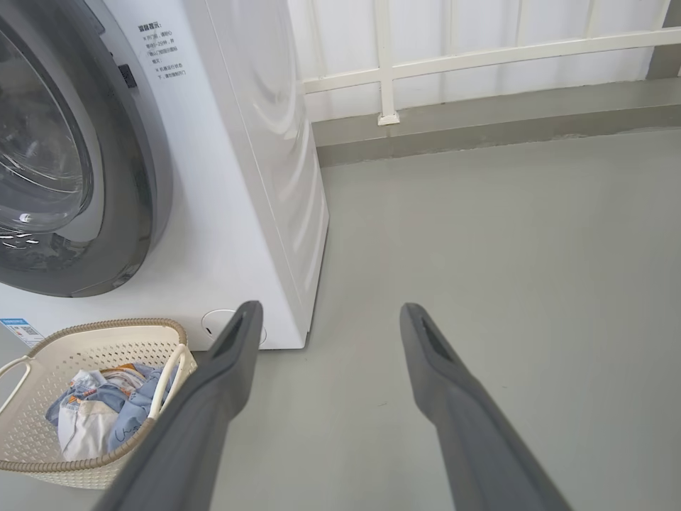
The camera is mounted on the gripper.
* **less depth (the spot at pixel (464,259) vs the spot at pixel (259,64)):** the spot at pixel (259,64)
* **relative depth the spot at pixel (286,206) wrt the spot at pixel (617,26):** -414 millimeters
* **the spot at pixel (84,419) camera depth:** 465 millimeters
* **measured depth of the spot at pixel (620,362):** 503 millimeters
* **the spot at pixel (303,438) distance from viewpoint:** 490 millimeters
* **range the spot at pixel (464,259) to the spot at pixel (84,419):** 692 millimeters
